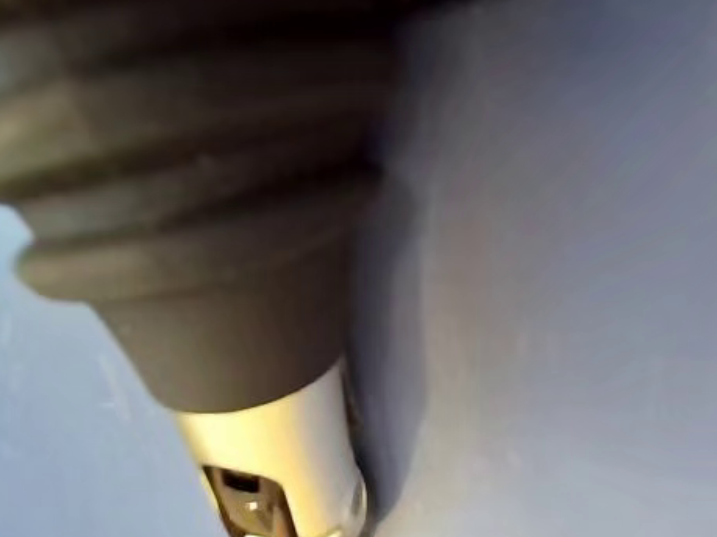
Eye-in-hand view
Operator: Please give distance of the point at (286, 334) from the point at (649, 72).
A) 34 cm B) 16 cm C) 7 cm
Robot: C
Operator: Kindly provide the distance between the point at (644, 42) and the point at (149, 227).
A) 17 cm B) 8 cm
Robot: B
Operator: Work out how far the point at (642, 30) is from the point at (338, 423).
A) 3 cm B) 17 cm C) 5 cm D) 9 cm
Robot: D
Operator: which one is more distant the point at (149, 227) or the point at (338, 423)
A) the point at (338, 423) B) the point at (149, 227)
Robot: A
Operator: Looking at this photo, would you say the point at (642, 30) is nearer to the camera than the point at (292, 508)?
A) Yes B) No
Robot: A
